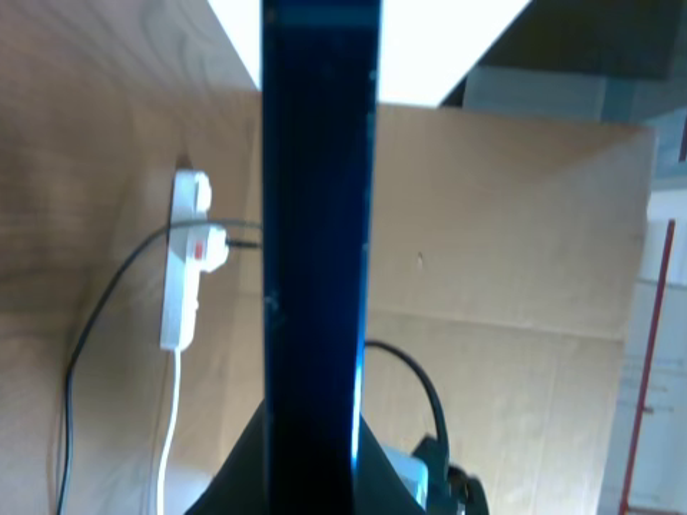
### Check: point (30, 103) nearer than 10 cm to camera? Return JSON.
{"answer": false}

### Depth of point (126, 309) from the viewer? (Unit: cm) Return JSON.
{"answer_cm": 42.1}

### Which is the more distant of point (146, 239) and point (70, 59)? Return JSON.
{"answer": "point (146, 239)"}

